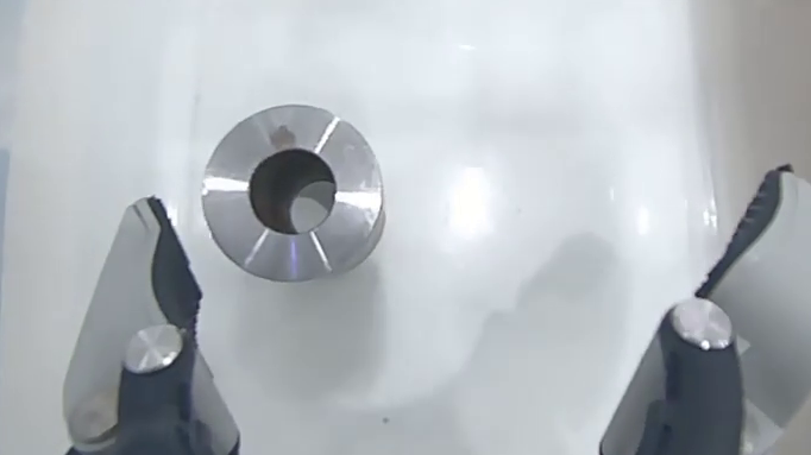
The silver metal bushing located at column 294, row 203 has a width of 3.7 centimetres.
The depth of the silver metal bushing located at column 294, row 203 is 13.0 centimetres.
